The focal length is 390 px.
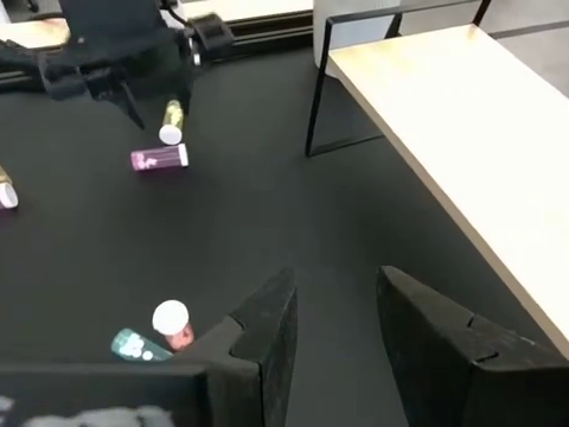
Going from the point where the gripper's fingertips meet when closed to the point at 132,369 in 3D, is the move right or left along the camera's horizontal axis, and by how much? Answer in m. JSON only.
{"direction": "left", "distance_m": 0.028}

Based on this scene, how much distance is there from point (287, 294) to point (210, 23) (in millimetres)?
388

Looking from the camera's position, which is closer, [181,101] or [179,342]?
[179,342]

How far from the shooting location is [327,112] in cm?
55.7

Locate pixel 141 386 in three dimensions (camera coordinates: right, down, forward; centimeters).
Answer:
(-1.3, 1.6, 3.5)

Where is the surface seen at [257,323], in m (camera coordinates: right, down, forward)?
(-0.005, 0.020, 0.070)

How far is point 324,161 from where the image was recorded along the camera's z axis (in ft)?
1.639

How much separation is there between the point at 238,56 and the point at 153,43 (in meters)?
0.321

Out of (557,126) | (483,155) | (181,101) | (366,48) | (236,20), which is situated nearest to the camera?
(483,155)

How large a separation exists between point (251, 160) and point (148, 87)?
166 mm

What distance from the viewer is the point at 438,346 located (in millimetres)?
66

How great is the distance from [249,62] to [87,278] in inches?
16.04

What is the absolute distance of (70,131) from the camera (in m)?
0.501

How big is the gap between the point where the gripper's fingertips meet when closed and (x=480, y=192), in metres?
0.228

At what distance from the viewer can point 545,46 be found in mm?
2380

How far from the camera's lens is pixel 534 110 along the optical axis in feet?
1.154

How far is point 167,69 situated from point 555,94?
0.374 meters

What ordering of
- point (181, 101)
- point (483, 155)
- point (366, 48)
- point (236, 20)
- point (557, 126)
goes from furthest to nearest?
point (236, 20)
point (181, 101)
point (366, 48)
point (557, 126)
point (483, 155)

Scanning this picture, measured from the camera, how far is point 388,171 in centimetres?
49.7

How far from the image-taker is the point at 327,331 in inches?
14.49

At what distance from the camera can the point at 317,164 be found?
0.496 metres

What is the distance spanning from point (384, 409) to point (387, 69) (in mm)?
317

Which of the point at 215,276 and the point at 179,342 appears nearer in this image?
the point at 179,342

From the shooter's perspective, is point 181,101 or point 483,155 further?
point 181,101

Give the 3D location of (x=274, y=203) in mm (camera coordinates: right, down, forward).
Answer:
(-11, -12, 455)

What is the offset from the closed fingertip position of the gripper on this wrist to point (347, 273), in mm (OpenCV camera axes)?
(53, 45, 297)

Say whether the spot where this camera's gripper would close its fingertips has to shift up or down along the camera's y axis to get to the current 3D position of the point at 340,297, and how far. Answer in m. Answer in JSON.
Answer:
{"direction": "down", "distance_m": 0.066}
